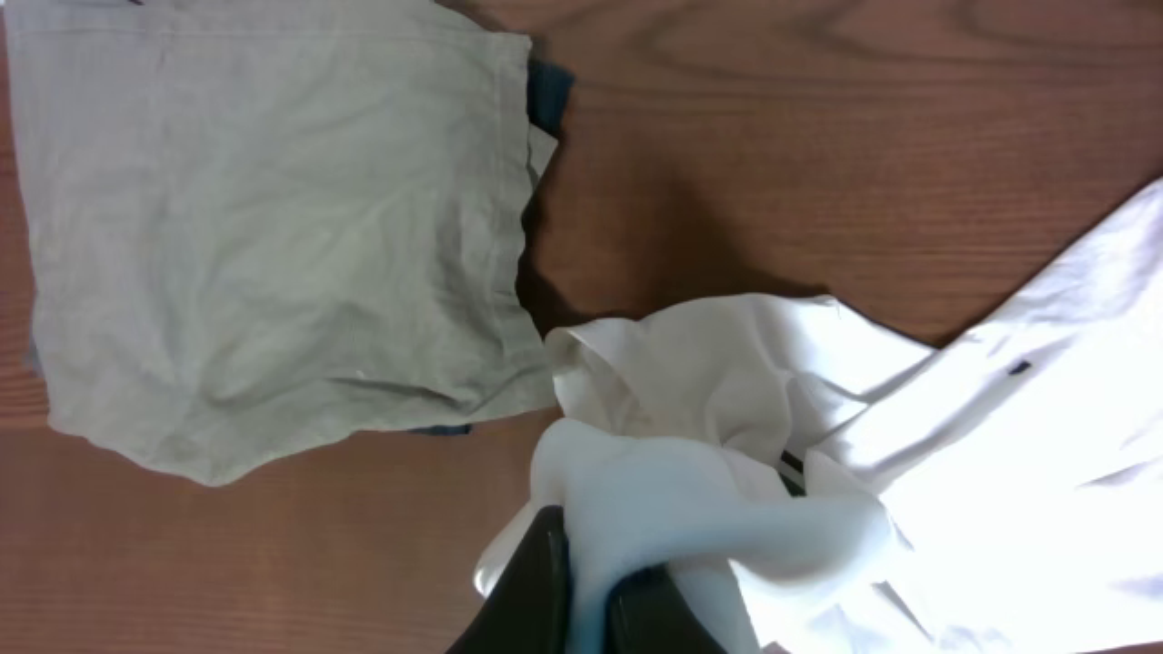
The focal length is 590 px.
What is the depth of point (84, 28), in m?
0.32
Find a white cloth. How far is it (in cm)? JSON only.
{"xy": [280, 148], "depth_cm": 31.7}
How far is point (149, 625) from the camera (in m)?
0.38
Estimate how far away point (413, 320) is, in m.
0.30
